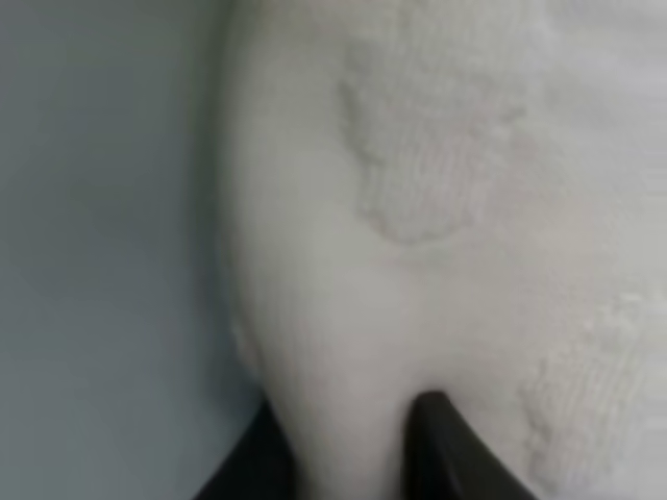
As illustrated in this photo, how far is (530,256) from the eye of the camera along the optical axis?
4.06 inches

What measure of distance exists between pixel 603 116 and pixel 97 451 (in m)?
0.10

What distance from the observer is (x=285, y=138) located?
0.310 feet

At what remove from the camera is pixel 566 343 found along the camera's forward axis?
107 mm

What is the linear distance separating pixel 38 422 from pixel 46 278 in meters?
0.03

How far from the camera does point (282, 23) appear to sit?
9.1cm

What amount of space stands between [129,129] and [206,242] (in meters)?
0.02

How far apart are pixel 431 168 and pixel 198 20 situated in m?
0.04

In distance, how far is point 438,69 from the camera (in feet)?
0.30

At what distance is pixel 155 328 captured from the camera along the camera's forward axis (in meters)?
0.11

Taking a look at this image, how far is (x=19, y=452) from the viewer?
0.12 m

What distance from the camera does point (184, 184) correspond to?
0.339ft

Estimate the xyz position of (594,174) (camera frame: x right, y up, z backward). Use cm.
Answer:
(4.1, 1.2, -10.2)

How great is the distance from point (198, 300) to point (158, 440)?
0.03 m

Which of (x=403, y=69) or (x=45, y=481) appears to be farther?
(x=45, y=481)

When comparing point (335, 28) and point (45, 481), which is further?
point (45, 481)

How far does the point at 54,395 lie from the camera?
0.374ft

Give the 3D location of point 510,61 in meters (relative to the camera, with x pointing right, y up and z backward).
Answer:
(0.025, 0.028, -0.093)

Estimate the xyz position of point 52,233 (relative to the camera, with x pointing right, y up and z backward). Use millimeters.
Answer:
(-46, 3, -105)
